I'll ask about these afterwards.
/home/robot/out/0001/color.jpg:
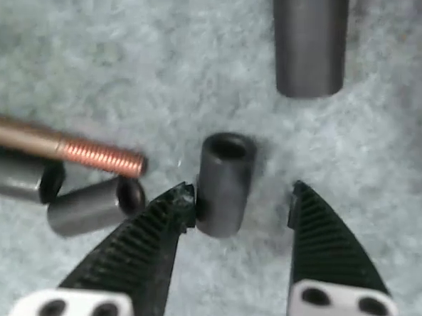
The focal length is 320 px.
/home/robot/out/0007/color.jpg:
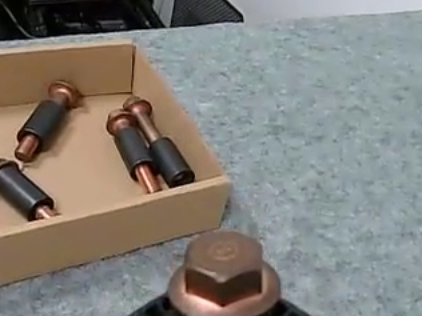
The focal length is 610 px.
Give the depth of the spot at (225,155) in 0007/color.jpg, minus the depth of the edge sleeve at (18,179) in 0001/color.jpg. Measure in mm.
326
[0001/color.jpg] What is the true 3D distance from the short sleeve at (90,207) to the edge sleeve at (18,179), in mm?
27
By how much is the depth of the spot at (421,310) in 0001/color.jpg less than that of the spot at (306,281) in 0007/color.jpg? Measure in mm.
203
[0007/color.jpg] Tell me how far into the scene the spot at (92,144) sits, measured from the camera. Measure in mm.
412
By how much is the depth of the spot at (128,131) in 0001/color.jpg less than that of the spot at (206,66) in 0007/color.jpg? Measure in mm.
419
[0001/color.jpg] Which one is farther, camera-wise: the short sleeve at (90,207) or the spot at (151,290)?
short sleeve at (90,207)
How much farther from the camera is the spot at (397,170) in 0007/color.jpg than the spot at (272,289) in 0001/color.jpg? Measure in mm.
289
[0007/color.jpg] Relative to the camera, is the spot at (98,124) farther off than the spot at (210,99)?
no
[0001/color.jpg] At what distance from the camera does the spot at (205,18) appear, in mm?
91
